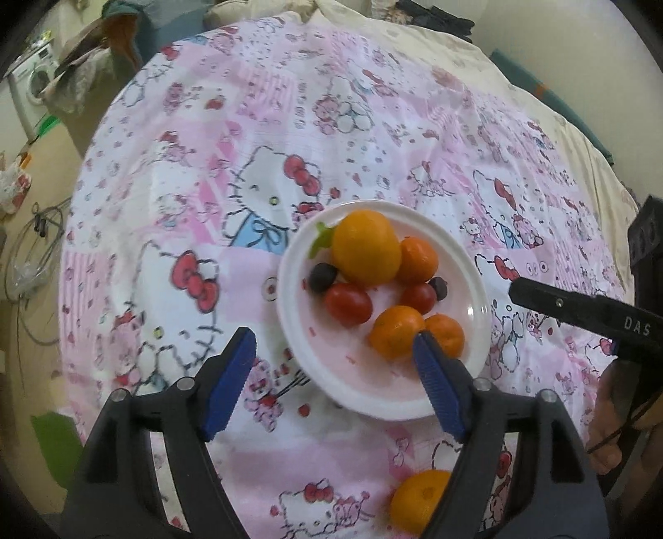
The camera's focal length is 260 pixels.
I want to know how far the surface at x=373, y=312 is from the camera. Roughly 21.7 centimeters from the viewpoint.
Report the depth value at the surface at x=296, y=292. It's roughly 19.1 centimeters from the lens.
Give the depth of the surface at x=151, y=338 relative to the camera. Close to 13.7 centimeters.
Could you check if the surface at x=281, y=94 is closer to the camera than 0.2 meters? No.
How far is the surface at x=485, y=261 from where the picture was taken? I'd estimate 25.7 centimeters.
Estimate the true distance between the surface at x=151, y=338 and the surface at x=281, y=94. It's about 35.3 centimeters.
